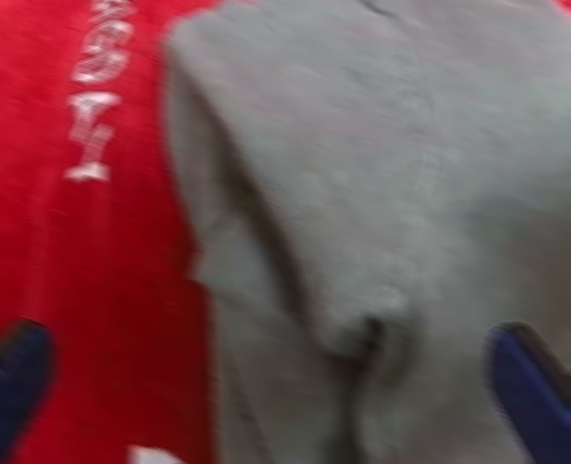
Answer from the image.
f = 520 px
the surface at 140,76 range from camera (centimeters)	29.6
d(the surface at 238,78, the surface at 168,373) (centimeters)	13.0
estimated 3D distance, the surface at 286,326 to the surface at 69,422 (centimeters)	11.7
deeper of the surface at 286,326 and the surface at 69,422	surface at 69,422
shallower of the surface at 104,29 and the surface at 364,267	surface at 364,267
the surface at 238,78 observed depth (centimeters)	19.2
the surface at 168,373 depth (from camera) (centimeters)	22.1
